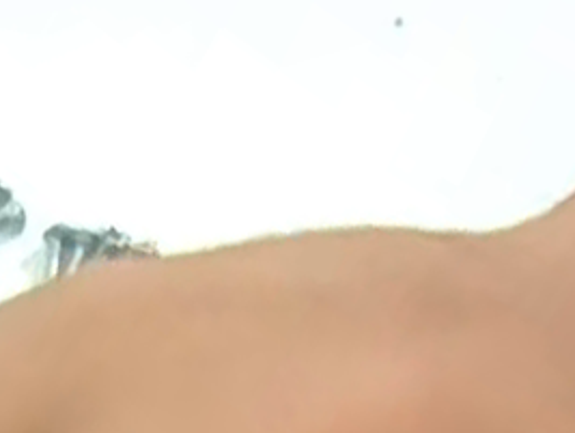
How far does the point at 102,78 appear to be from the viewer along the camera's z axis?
34.9 centimetres

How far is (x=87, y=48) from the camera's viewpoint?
34.7 cm

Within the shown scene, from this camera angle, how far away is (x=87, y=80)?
347 mm

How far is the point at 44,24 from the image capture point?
0.34 metres

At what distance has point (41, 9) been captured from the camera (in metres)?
0.34

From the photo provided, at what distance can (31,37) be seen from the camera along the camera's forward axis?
0.34 meters

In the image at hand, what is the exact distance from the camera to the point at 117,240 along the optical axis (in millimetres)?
283
